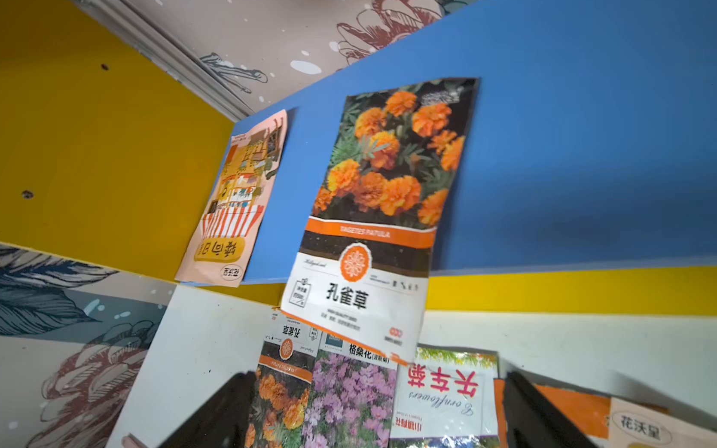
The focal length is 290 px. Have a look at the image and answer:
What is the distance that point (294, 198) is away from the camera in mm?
259

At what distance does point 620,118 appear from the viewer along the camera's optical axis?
13.1cm

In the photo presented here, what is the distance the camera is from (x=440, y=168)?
17.7 centimetres

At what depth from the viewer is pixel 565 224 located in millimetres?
130

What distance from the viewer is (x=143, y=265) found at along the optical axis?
29.4 cm

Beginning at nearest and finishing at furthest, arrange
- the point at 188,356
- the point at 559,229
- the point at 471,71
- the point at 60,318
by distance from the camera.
1. the point at 559,229
2. the point at 471,71
3. the point at 188,356
4. the point at 60,318

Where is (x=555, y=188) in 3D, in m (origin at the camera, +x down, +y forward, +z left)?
(-0.016, 0.137, -0.098)

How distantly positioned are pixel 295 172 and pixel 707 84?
0.260m

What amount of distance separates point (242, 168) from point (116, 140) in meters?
0.112

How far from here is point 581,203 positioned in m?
0.129

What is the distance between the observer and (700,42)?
0.403ft

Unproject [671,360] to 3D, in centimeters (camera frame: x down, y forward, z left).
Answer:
(8.9, 19.0, -21.9)

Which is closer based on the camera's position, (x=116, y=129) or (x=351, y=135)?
(x=351, y=135)

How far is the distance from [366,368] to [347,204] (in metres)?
0.182

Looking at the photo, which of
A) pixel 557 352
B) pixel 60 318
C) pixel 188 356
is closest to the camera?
pixel 557 352

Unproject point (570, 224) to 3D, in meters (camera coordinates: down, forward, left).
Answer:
(0.000, 0.128, -0.098)

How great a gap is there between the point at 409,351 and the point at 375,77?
0.696 ft

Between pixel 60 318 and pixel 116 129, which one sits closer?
pixel 116 129

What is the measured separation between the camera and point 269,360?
397mm

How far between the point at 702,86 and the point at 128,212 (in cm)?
41.0

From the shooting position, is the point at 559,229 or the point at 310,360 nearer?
the point at 559,229

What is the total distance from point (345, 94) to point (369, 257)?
0.530 feet

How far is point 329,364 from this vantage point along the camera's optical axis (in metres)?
0.339
